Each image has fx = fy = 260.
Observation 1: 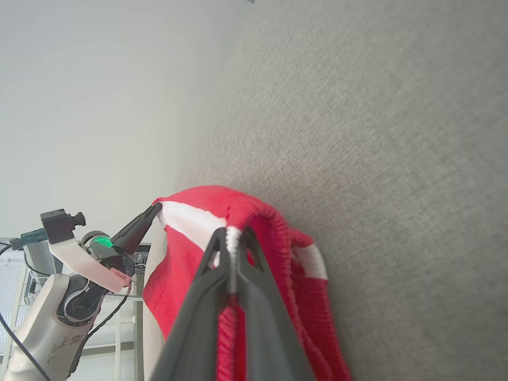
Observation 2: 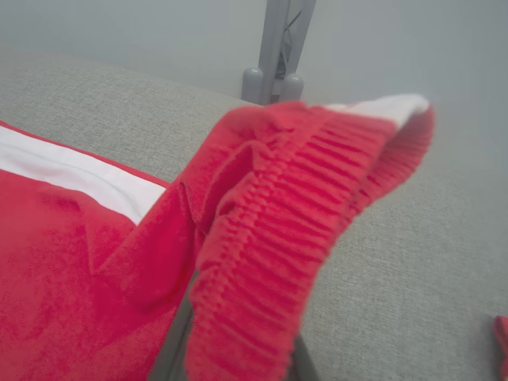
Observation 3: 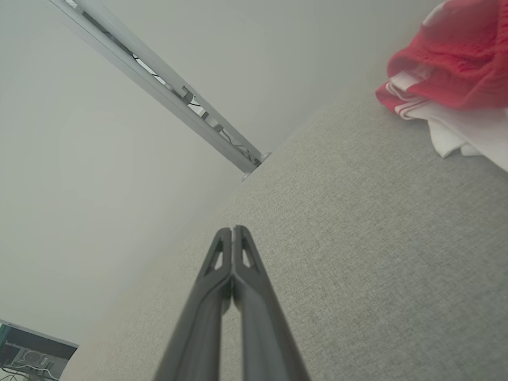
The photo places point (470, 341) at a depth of 12.5 centimeters.
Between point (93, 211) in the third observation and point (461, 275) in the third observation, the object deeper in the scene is point (93, 211) in the third observation.
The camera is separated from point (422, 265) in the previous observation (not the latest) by 18.8 centimeters.
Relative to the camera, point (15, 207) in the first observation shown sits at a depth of 73.8 centimeters.
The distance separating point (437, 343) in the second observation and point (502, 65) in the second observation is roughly 42.5 centimeters.
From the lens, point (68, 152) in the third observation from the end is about 63.7 centimeters away.
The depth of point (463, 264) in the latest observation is 14.4 centimeters.
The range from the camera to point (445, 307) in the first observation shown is 9.1 centimeters.
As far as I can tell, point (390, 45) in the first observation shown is 12.1 centimeters from the camera.
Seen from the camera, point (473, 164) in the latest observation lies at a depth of 16.9 centimeters.
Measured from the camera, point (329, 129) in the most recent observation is 31.5 centimeters away.
